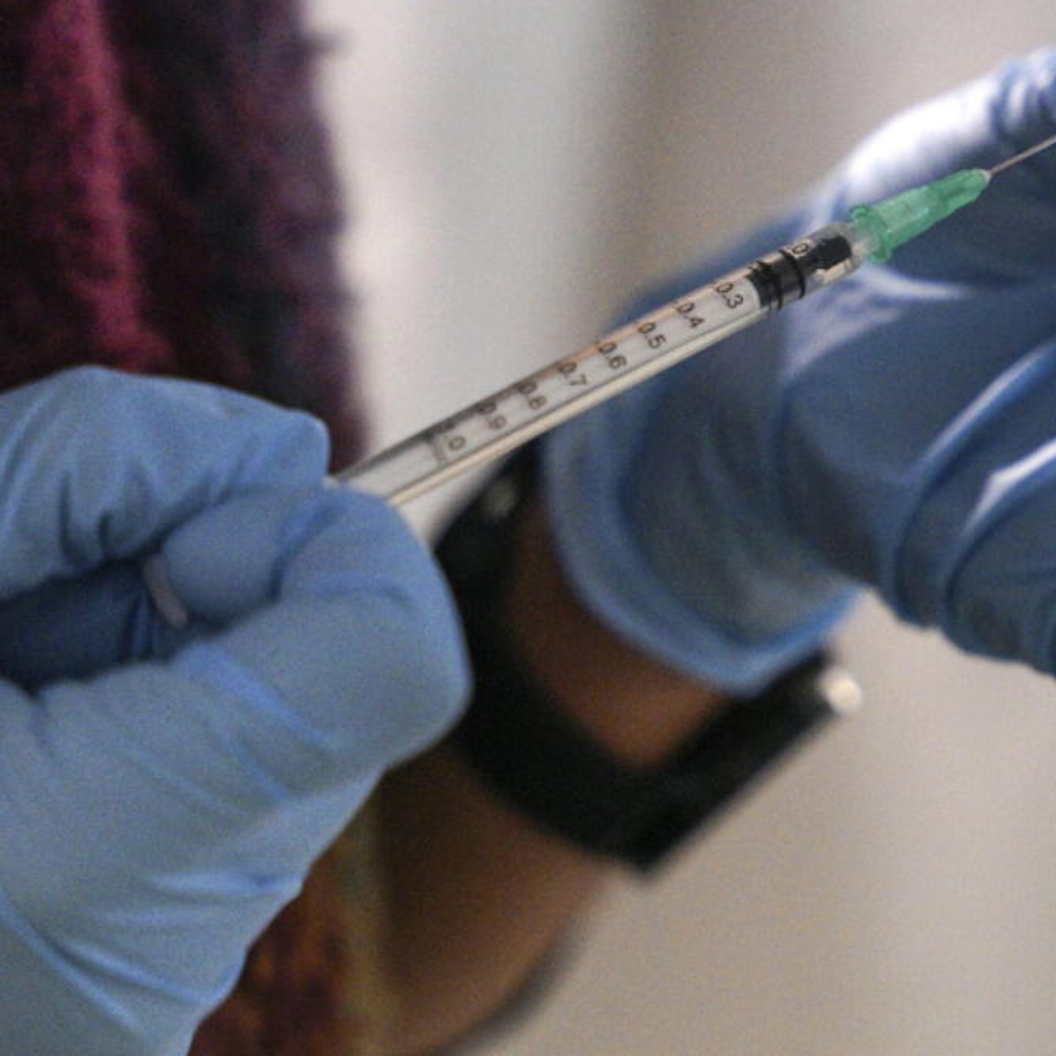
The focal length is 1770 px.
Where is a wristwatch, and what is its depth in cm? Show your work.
Pixel: (565, 746)
Edge pixels: (437, 557), (727, 800)
Span in the image = √((727 − 437)² + (800 − 557)²) = 378 px
Real span ≈ 6.5 cm
Distance = focal length × real span / span in the image = 1770 × 6.5 / 378 = 30.4 cm
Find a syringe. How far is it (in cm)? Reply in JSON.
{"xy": [870, 228], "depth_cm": 21.9}
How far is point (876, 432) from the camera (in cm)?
25.3
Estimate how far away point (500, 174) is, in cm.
41.6
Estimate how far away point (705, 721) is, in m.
0.310
